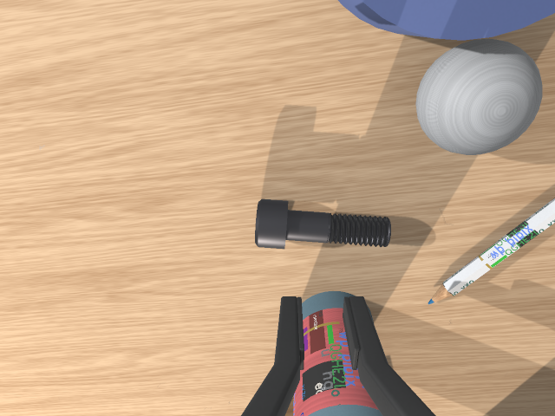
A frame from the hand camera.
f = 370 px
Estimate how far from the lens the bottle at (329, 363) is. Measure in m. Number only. 0.178
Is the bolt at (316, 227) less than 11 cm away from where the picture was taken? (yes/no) no
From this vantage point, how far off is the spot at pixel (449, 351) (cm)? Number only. 24.2
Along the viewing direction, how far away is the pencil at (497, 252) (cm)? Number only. 19.8
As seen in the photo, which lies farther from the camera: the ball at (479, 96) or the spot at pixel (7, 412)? spot at pixel (7, 412)
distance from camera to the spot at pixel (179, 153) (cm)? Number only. 18.9
